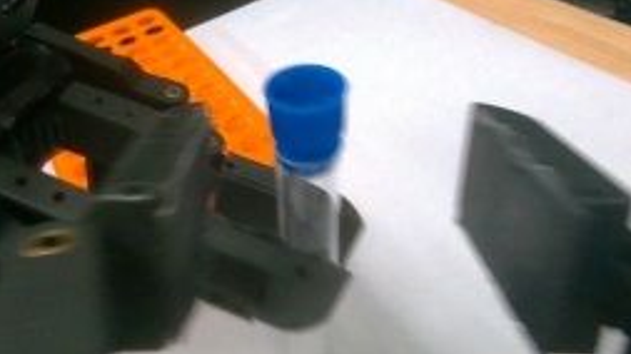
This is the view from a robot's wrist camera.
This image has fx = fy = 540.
distance camera the blue cap at (305, 86)
Report lengths in millimetres. -> 110
is the blue cap at (305, 86) thinner than 30 mm across -> yes
What's the overall length of the blue cap at (305, 86), in millimetres? -> 21
